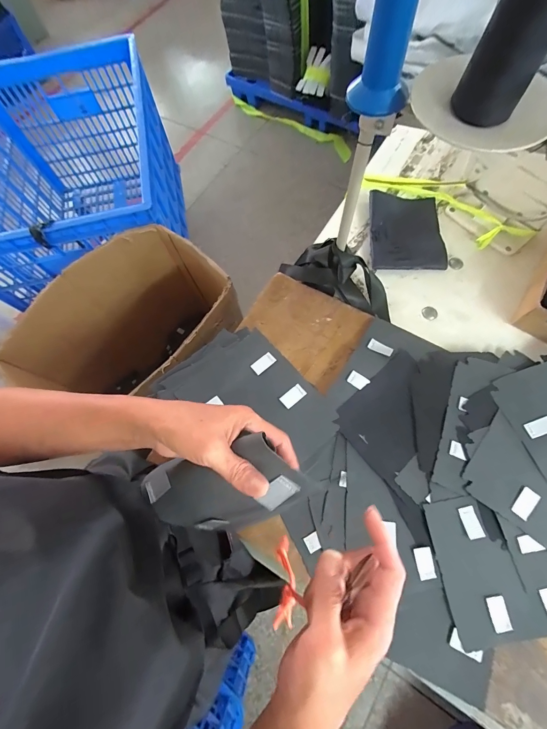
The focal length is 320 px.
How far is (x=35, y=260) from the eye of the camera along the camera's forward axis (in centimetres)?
104.3

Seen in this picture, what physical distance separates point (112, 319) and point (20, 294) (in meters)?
0.42

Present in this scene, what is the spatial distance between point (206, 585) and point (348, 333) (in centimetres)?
39.5

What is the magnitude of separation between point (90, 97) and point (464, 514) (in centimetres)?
212.4

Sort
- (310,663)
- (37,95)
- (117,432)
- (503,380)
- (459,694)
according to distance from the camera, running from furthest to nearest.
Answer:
(37,95), (503,380), (459,694), (117,432), (310,663)

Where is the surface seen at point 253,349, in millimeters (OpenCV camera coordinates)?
(-31, -23, 491)

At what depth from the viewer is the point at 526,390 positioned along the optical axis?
462 millimetres

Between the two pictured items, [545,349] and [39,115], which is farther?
[39,115]

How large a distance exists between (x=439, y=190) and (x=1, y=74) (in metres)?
1.94

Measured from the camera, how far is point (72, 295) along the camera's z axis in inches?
37.75

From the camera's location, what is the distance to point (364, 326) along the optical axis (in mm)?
525

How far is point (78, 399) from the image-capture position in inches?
10.84

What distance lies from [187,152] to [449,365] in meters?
2.25

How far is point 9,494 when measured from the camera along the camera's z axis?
0.18 m

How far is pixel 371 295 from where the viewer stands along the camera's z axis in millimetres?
538

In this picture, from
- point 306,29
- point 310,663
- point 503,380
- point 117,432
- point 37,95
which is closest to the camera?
point 310,663

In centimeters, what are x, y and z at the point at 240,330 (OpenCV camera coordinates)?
(-5.6, -5.7, 54.3)

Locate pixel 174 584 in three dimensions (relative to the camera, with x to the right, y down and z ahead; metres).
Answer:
(-0.092, 0.205, 0.296)

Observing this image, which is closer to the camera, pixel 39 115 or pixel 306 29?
pixel 306 29

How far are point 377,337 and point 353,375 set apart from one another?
3.12 inches

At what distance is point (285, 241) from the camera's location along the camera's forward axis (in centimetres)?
194.6

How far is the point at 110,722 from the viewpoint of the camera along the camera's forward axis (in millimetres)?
160
